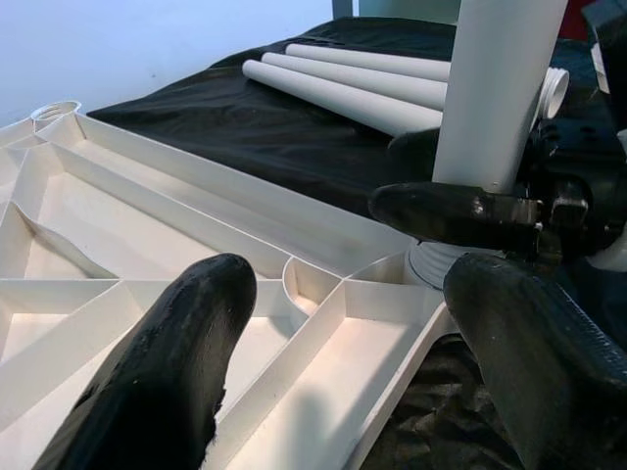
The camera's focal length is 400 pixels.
- How far is the leg seen at (495, 88) from where the picture was taken?
Options: 5.8 inches | 10.5 inches
- 5.8 inches
- I'm trying to tell which is farther from the camera, the point at (217, 169) or the point at (314, 298).
Options: the point at (314, 298) | the point at (217, 169)
- the point at (217, 169)
- The point at (491, 50): more than 4 inches from the lens or not?
Options: Yes | No
- Yes
- What is the direct line distance between the point at (330, 130) and the leg seen at (495, 88)?
Options: 11.8 inches | 7.7 inches
- 11.8 inches
- Need the farther of the point at (133, 223) and the point at (196, 117) from the camera.
Options: the point at (133, 223) | the point at (196, 117)
- the point at (196, 117)
- Based on this photo, what's the distance between the point at (196, 117) and the point at (217, 169)?
Options: 5.6 inches | 11.2 inches | 4.0 inches | 7.9 inches
- 7.9 inches
- Give the depth of the point at (330, 130) relative to the camera.
Options: 17.2 inches | 7.8 inches | 82.7 inches | 37.7 inches
- 17.2 inches
